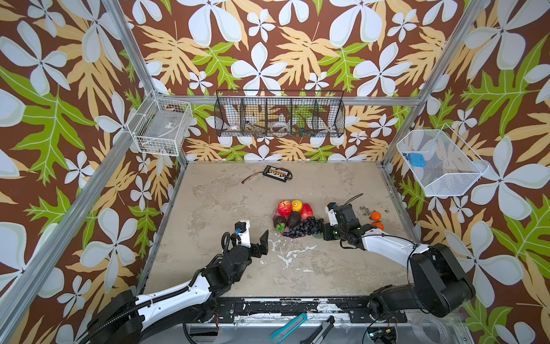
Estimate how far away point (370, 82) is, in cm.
89.7
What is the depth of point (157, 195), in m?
0.990
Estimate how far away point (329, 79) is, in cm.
88.7
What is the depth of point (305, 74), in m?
0.870
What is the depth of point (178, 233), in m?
0.956
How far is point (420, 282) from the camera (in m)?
0.462
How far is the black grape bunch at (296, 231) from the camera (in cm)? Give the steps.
Endpoints: (285, 231), (307, 231)
Physical span ~ 9.9 cm
Span in the image = 307 - 285 = 22 px
Focal length ~ 210 px
Depth = focal length * physical span / span in the image = 210 * 9.9 / 22 = 94.5 cm
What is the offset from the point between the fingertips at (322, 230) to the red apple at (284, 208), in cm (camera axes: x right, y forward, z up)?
-16.3, 1.9, 9.2
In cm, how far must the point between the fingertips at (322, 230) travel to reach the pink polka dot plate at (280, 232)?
18.3
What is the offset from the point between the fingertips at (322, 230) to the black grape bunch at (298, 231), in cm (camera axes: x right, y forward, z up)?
-10.6, -2.1, -0.2
